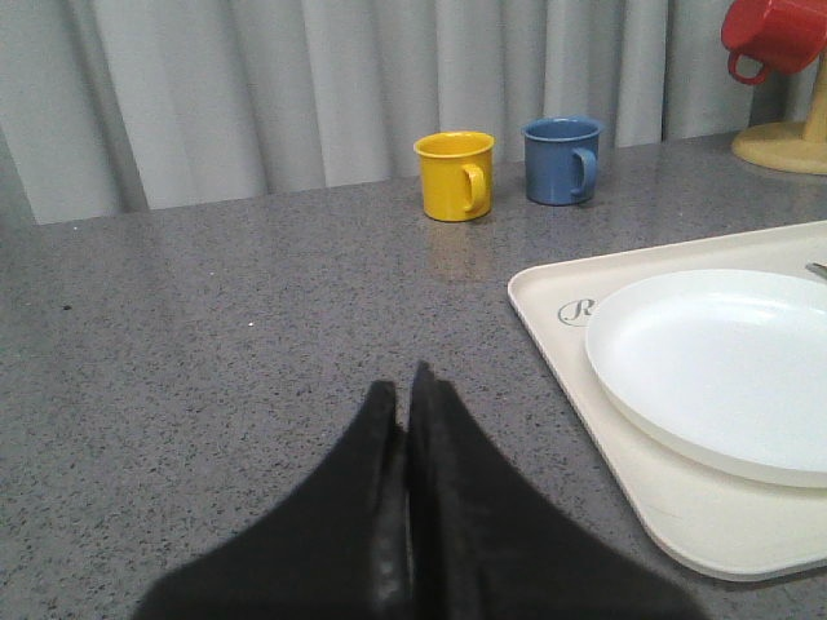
(1) Is it wrong to say that the red mug @ (782, 32) sits right of the yellow mug @ (455, 158) from the camera's point of view?
Solution: no
(2) Which way should I slide the crop box to centre the tray @ (737, 528), left or right?
Solution: right
(3) In which direction, rightward or leftward from the camera, would a sideways sweep of the blue mug @ (561, 145) bring it into contact with the red mug @ (782, 32)?
Solution: rightward
(4) Which way must the camera pan, right or left, for the blue mug @ (561, 145) to arrive at the middle of the frame?
Solution: right
